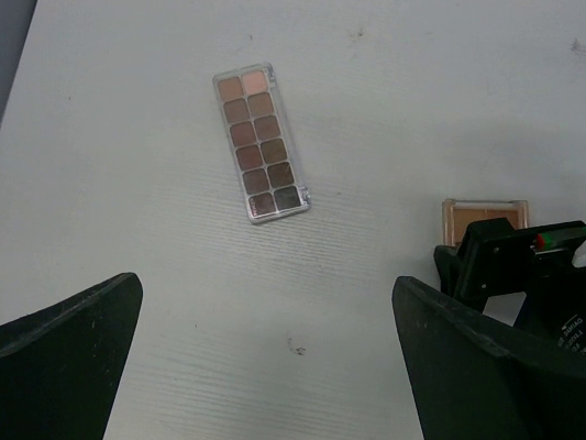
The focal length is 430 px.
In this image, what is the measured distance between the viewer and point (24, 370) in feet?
0.267

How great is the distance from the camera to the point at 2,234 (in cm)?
34.4

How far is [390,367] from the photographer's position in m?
0.333

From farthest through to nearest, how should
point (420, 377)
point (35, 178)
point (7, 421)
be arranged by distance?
1. point (35, 178)
2. point (420, 377)
3. point (7, 421)

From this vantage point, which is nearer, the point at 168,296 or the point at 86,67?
the point at 168,296

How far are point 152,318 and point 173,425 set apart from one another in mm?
84

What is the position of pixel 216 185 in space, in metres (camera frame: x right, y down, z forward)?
(-0.063, -0.028, 0.354)

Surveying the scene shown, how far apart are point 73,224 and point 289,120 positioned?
0.199 m

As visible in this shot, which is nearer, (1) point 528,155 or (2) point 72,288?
(2) point 72,288

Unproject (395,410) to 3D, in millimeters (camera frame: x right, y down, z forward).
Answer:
(79, 148, 328)

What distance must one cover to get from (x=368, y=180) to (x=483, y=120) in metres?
0.112

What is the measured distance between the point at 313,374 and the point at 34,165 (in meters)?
0.287

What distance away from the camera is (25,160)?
1.164ft

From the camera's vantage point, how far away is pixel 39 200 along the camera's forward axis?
0.349 m

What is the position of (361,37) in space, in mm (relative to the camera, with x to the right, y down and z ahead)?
(59, -158, 377)

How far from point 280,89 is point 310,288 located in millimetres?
169

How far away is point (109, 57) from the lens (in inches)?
14.58

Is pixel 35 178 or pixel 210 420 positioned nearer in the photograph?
pixel 210 420

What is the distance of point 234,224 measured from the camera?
0.349 m

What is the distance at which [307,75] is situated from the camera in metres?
0.371

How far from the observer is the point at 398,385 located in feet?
1.086

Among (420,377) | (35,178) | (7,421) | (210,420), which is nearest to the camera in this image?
(7,421)

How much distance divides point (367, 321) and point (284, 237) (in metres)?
0.094
